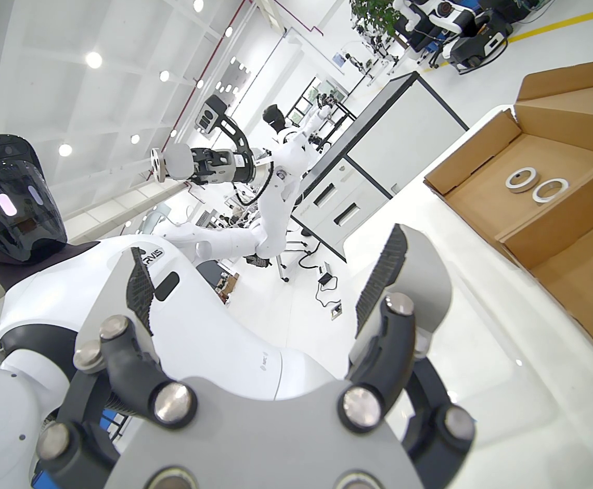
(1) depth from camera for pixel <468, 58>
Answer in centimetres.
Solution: 272.6 centimetres
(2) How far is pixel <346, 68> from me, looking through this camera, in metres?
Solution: 4.913 metres
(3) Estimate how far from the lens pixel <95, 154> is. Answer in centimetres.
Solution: 399.0 centimetres
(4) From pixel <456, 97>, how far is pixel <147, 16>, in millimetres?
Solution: 4329 millimetres
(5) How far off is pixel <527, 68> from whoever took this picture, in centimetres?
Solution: 200.1 centimetres
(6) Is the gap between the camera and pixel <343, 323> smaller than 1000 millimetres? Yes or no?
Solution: no
